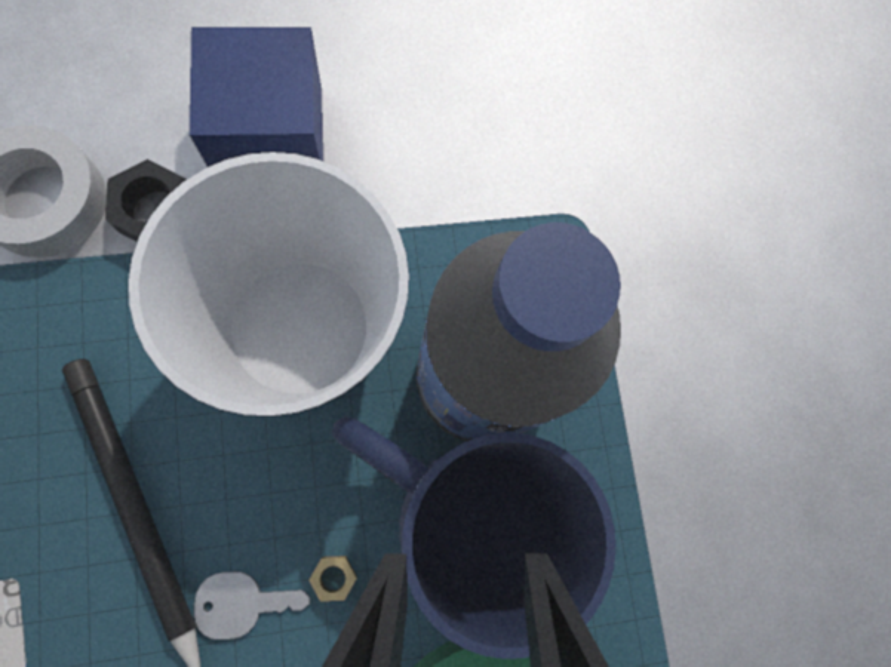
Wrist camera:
The TCP must translate sideways to align with the nut at pixel (132,191), by 5.7 inches left.
In its own frame, the gripper should go toward the cube by 3.4 inches left and 3.2 inches up.
To line the gripper up with the bottle, it should move 0.5 inches right and 0.6 inches up.
The cup at pixel (269,283) lies roughly 8.9 inches from the fingertips.
For the fingers to point right at the nut at pixel (132,191), the wrist-cam view says move up.
